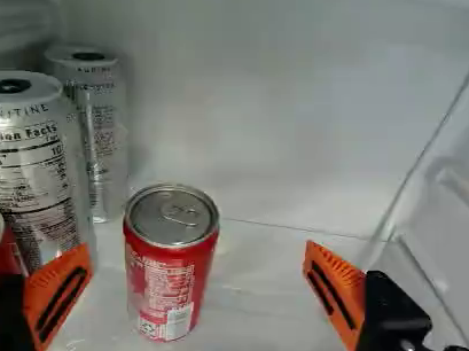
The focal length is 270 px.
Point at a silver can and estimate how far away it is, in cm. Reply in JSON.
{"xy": [8, 121], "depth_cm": 12.9}
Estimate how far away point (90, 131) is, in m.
0.222
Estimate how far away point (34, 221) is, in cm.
16.2
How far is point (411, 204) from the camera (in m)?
0.296
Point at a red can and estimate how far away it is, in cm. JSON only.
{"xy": [171, 218], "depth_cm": 15.5}
